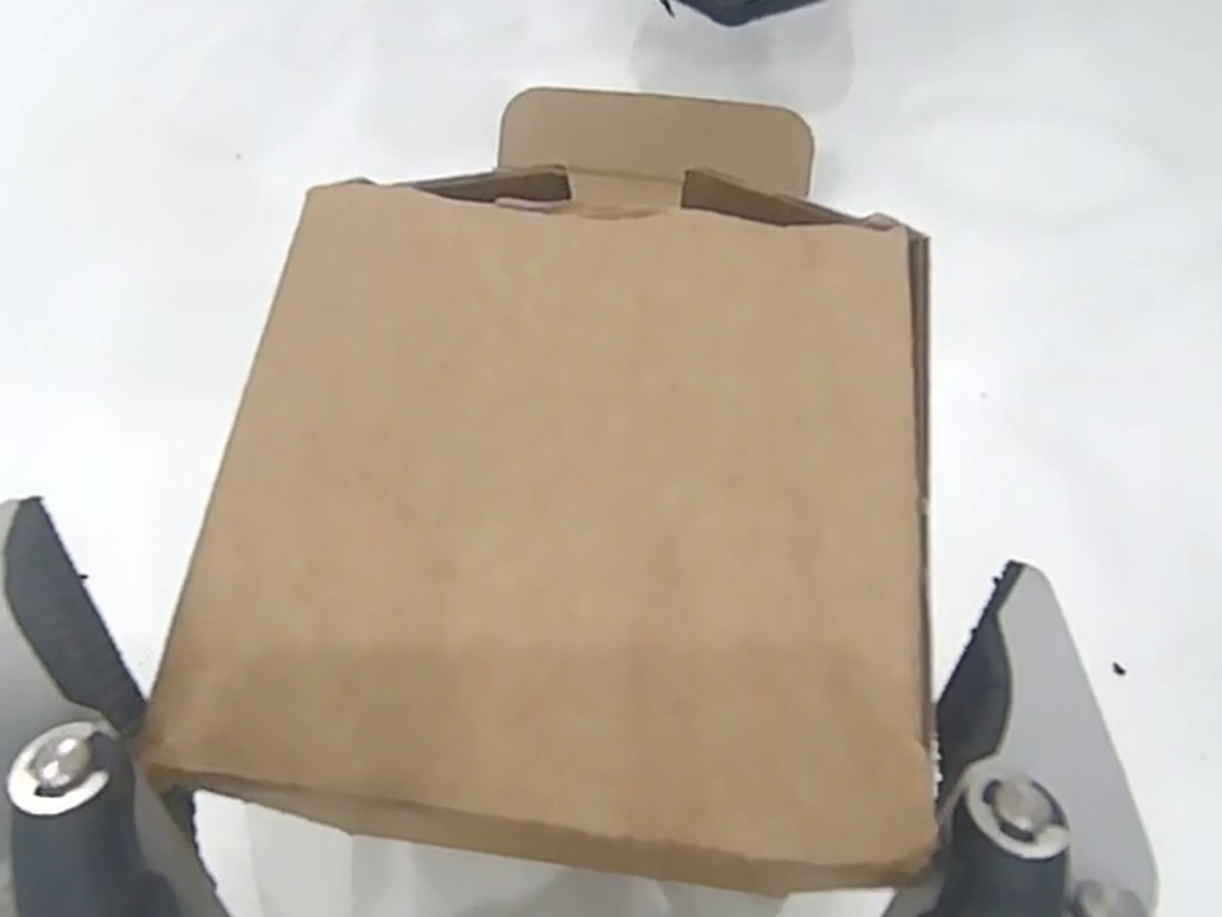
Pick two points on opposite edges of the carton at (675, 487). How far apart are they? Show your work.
Actual size ≈ 7.7 cm
Endpoints: (236, 423), (925, 524)
Size in pixels = √((925 - 236)² + (524 - 423)²) = 696 px
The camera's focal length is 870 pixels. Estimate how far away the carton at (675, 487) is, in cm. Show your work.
Distance = focal length · actual size / size in pixels = 870 · 7.7 / 696 = 9.6 cm
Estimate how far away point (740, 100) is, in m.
0.228
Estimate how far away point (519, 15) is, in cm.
24.6
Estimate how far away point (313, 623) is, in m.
0.088
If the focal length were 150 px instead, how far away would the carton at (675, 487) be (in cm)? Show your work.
Distance = focal length · actual size / size in pixels = 150 · 7.7 / 696 = 1.7 cm
